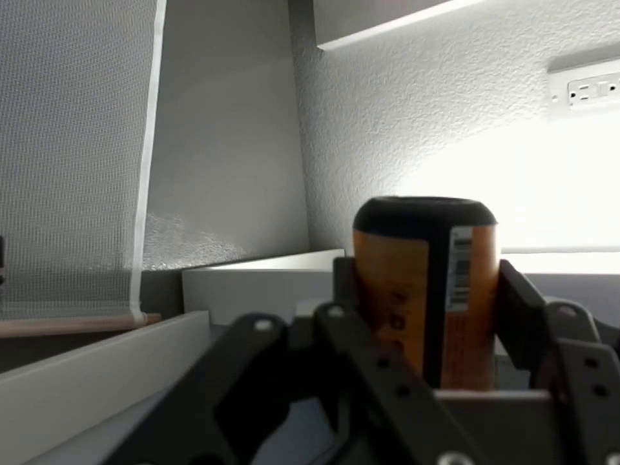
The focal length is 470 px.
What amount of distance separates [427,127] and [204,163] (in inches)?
12.81

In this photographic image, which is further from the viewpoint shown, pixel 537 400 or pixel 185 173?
pixel 185 173

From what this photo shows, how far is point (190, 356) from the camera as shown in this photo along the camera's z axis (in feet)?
1.575

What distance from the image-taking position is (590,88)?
1.827 feet

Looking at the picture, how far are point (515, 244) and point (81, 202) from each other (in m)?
0.521

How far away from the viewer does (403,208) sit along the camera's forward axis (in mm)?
138

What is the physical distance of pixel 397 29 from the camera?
2.325 feet

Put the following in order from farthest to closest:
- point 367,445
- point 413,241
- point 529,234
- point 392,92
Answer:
point 392,92, point 529,234, point 413,241, point 367,445

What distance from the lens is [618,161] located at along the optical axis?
54.7 centimetres

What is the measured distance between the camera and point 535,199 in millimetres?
607

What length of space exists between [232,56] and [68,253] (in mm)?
357

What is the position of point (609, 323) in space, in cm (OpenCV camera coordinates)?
(18.5, 5.6, 28.4)

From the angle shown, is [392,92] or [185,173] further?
[392,92]

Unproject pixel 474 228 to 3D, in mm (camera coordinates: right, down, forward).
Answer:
(47, -1, 133)

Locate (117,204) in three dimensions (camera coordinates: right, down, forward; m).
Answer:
(-0.190, -0.028, 0.480)

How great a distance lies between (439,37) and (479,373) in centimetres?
63.3

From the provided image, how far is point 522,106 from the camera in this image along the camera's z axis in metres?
0.609

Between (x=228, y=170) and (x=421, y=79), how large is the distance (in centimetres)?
31.4

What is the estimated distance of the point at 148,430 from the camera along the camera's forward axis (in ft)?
0.283

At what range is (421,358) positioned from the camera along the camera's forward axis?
0.138 m

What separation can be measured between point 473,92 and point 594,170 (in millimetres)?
189

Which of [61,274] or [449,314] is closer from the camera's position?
[449,314]

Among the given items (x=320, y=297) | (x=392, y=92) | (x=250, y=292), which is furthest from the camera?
(x=392, y=92)
